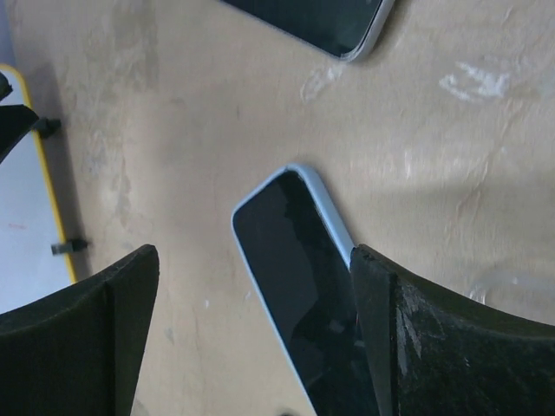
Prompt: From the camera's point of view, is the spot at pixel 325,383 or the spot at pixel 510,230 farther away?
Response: spot at pixel 325,383

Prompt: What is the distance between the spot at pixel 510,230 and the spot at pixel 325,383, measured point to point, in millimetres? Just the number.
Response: 129

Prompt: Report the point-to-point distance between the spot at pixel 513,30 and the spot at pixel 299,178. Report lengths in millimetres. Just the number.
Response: 110

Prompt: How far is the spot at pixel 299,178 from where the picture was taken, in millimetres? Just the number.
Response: 206

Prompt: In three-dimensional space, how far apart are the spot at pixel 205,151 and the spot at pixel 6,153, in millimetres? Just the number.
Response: 133

